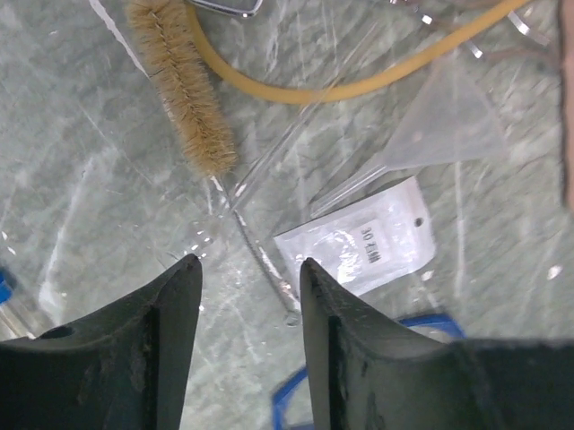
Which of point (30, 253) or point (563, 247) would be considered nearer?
point (30, 253)

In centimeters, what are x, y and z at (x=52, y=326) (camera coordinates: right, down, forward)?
(-13.3, 6.3, 21.1)

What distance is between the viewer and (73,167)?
0.636 feet

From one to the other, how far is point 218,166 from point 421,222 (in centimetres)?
13.4

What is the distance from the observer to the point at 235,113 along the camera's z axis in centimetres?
20.8

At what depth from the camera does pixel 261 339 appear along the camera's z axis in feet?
0.810

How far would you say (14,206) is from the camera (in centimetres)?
19.1

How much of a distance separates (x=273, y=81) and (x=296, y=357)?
6.87 inches

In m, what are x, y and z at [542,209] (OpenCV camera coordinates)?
(0.177, -0.004, 0.277)

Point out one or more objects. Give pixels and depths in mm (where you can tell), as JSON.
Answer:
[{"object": "bristle brush", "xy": [186, 98], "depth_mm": 183}, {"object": "clear funnel", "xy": [443, 125]}]

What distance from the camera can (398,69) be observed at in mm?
211

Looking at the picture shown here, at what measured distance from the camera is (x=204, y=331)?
0.773 ft

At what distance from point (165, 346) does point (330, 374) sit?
0.134ft

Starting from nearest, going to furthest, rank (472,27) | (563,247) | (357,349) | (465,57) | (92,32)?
(357,349) → (92,32) → (472,27) → (465,57) → (563,247)

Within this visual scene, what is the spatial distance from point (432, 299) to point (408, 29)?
175 millimetres

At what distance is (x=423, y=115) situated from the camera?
0.236 metres

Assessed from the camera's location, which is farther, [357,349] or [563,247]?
[563,247]

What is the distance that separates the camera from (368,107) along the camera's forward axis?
0.227 meters
